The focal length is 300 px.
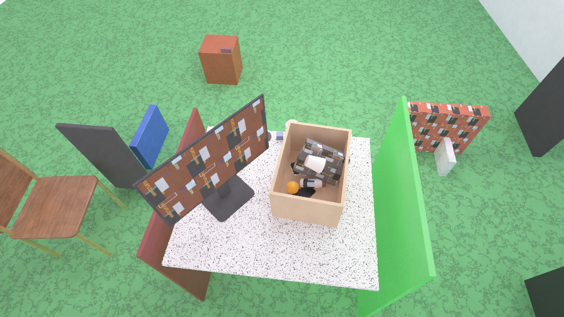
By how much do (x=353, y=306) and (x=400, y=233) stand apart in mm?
988

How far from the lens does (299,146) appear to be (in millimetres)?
1546

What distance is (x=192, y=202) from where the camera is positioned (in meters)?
1.234

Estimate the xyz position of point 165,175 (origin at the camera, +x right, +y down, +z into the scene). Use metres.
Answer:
(-0.398, 0.059, 1.016)

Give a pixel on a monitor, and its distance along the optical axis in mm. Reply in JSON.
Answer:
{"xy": [209, 168], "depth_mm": 1184}

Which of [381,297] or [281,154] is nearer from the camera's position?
[281,154]

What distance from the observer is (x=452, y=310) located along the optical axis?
193.4cm

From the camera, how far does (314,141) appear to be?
1.370m

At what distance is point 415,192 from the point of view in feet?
3.630

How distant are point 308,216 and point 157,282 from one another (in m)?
1.397

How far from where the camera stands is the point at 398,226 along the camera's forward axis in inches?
50.04

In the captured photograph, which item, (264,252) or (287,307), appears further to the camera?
(287,307)

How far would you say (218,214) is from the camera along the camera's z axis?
1381 mm

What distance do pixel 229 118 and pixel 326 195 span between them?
621 millimetres

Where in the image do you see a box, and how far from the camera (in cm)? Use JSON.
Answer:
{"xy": [323, 152], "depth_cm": 133.8}

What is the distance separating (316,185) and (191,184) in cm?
56.8

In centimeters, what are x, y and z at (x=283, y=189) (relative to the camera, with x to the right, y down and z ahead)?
(0.8, 14.9, 145.8)

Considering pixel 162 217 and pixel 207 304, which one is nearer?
pixel 162 217

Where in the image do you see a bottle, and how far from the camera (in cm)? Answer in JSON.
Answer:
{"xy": [312, 183], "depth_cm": 140.1}

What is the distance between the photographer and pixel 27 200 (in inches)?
76.76
